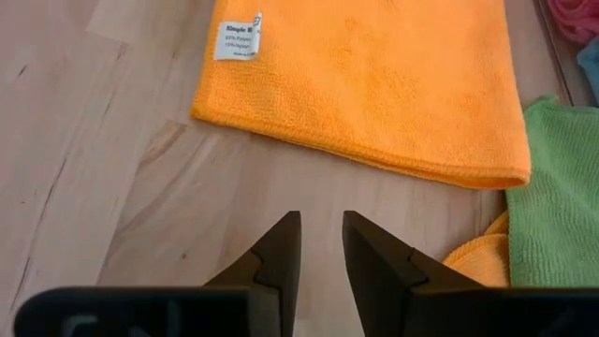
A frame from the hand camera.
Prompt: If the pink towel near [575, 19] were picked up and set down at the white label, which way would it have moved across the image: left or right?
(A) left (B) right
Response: A

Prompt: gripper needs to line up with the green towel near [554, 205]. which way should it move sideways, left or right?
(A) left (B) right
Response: B

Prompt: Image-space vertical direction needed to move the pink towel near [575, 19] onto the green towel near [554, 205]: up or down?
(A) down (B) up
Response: A

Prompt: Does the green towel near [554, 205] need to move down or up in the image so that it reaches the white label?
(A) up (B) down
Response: A

